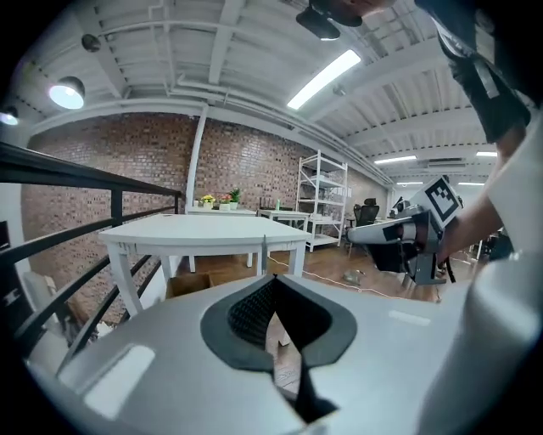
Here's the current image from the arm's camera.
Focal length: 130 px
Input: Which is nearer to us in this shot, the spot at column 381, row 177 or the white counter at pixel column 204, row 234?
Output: the white counter at pixel column 204, row 234
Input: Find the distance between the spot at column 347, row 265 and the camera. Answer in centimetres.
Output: 173.2 cm
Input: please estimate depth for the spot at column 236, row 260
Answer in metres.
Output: 1.748 m
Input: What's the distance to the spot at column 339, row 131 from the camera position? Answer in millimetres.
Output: 2648 mm
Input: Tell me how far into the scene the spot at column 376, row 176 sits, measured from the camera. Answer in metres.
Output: 4.320 m
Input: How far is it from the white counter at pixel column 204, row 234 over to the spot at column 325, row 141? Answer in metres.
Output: 3.253 m
